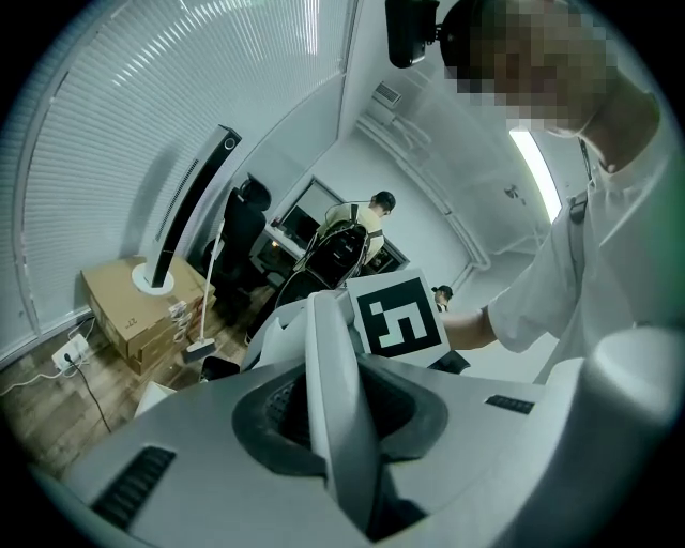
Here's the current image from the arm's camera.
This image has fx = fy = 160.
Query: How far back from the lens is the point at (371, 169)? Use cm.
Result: 233.3 cm
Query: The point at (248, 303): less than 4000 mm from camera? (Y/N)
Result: Y
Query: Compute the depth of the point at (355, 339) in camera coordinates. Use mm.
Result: 135 mm
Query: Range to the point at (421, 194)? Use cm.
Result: 248.3 cm
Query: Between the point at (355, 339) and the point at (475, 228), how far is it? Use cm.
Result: 357.7 cm
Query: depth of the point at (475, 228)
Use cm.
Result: 248.2 cm
